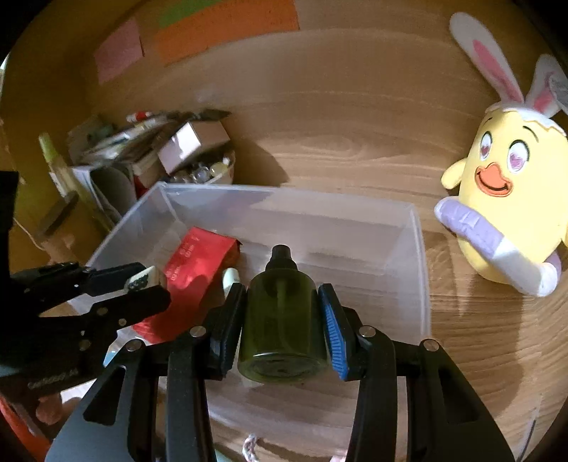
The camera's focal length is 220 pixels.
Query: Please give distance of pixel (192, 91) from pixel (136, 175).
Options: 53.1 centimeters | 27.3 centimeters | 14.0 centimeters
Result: 14.0 centimeters
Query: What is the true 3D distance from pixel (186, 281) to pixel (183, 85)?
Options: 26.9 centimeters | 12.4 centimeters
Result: 26.9 centimeters
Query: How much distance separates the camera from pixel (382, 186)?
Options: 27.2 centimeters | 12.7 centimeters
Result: 27.2 centimeters
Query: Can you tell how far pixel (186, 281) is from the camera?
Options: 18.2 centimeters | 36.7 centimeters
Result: 18.2 centimeters
